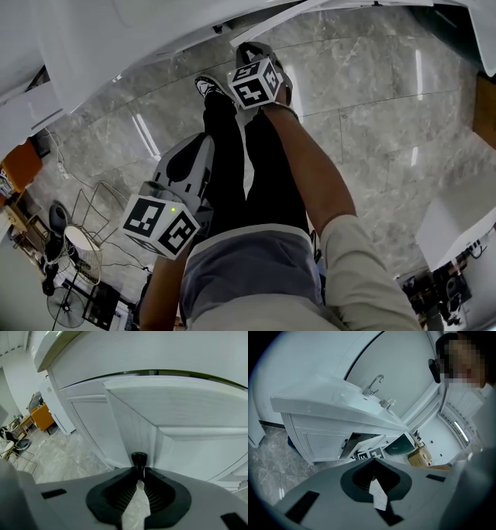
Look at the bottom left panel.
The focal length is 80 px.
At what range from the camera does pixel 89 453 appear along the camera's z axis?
2.835 ft

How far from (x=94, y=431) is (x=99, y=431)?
0.034 meters

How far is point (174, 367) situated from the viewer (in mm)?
67

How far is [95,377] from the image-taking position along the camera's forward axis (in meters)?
0.138

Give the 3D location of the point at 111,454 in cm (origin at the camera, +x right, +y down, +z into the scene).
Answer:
(-6.3, 11.5, 39.3)

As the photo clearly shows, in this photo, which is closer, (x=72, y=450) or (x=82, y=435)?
(x=82, y=435)

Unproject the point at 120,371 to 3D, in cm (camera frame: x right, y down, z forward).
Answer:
(-0.9, -8.8, 10.8)

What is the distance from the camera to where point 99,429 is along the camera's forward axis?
271 mm

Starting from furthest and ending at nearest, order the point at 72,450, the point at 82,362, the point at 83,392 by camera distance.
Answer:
1. the point at 72,450
2. the point at 83,392
3. the point at 82,362

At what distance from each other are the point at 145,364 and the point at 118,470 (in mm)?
139

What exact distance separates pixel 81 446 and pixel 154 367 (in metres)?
1.098

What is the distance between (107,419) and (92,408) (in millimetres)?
53

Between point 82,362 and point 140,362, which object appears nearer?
point 140,362

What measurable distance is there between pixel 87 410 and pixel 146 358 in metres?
0.206

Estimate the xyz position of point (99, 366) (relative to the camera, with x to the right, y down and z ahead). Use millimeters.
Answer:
(-46, -106, 117)

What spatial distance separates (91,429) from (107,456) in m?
0.201

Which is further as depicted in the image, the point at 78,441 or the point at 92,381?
the point at 78,441

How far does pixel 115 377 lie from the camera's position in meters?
0.120

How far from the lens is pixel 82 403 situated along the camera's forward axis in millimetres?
222

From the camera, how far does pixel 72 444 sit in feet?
3.437

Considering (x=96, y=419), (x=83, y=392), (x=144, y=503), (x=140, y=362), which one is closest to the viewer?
(x=140, y=362)

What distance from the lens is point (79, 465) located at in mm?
795

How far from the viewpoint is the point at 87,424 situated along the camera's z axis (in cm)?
29.3
